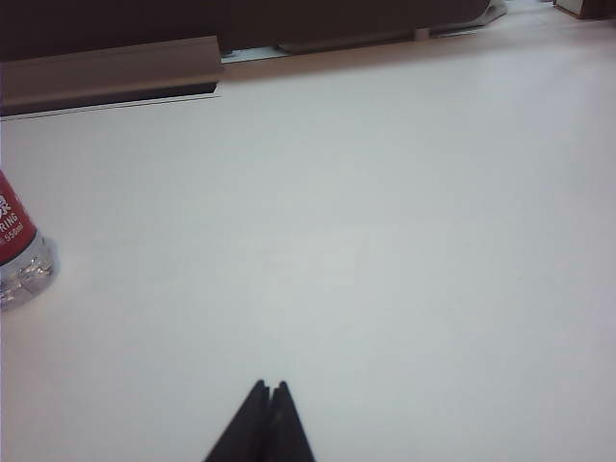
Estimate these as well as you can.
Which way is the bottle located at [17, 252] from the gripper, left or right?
left
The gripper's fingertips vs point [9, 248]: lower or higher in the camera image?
lower
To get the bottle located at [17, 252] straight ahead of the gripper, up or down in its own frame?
down
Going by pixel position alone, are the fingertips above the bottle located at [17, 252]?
no
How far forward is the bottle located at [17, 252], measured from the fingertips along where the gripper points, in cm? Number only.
18.9
